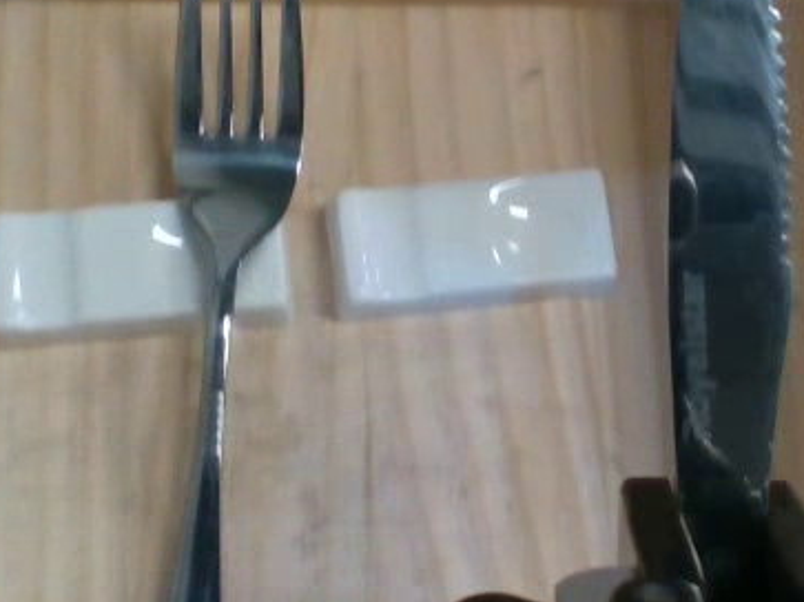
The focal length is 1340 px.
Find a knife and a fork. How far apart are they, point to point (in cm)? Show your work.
Knife: at (729, 195), depth ≈ 16.4 cm
Fork: at (238, 173), depth ≈ 33.0 cm
Gap across the image ≈ 9.2 cm
Depth gap = 33.0 - 16.4 = 16.6 cm
Total distance = √(gap across the image² + depth gap²) = √(9.2² + 16.6²) = 19.0 cm
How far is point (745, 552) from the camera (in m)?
0.171
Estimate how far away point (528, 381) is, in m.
0.361
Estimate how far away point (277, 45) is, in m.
0.356
